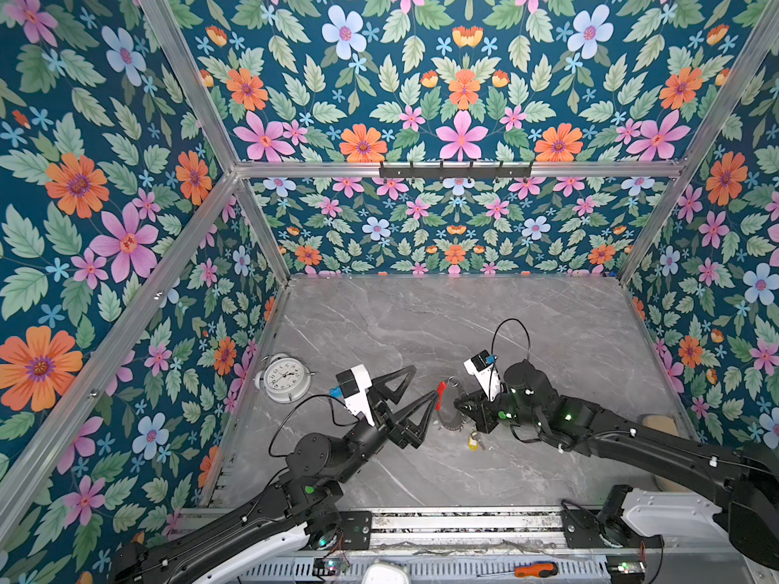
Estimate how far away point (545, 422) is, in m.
0.60
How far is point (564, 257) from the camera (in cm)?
121.7
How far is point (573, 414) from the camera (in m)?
0.58
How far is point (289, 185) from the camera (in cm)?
99.5
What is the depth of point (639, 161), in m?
0.95
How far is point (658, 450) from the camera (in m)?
0.49
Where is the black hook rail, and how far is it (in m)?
(412, 172), 0.940 m
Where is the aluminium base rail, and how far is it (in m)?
(518, 528), 0.767 m
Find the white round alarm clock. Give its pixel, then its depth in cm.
(285, 378), 94.5 cm
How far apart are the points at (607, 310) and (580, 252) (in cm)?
21.4
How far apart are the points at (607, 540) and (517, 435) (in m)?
0.30
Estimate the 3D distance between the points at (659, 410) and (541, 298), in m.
0.45
